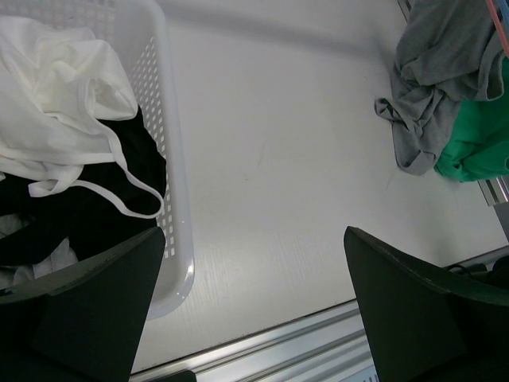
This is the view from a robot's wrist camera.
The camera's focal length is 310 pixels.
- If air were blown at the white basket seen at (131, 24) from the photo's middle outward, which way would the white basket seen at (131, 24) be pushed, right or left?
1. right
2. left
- 2
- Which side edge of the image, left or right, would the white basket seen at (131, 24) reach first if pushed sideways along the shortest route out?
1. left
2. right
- 1
